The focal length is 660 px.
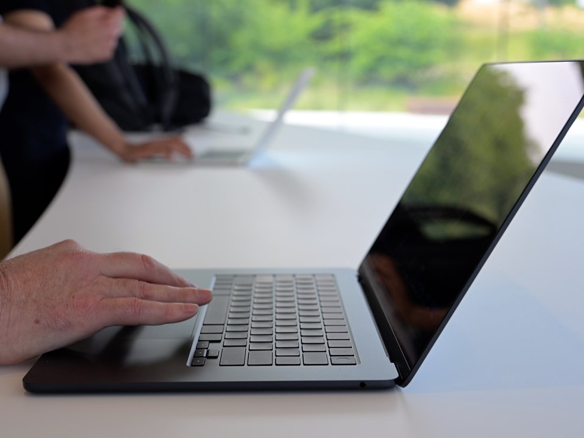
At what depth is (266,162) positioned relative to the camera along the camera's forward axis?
1.73 metres

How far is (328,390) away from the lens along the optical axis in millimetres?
513

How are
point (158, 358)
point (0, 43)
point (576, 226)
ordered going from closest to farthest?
point (158, 358) < point (576, 226) < point (0, 43)

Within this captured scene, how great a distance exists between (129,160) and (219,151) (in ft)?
0.90

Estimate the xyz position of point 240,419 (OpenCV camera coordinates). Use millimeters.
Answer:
(-37, 144, 477)

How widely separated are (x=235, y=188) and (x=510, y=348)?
0.88m

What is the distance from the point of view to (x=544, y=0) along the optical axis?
5.27 m

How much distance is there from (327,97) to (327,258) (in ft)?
19.4

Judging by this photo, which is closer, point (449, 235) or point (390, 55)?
point (449, 235)

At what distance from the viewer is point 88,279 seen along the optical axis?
596 mm

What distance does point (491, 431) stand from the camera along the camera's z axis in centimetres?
46

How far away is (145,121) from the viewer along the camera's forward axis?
2.37 metres

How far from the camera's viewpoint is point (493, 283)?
0.78 m

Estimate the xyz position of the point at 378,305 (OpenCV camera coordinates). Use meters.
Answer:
(0.09, 0.09, 0.65)

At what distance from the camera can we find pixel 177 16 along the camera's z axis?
265 inches

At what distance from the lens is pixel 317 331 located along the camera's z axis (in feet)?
1.94

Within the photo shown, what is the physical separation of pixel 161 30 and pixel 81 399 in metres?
6.65

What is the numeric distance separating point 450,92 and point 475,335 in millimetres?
5912

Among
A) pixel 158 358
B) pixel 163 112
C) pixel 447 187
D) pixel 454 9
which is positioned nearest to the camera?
pixel 158 358

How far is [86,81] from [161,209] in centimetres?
126

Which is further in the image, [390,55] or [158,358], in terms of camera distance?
[390,55]

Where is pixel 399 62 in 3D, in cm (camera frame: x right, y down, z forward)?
(106, -154, 652)

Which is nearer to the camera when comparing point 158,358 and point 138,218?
point 158,358
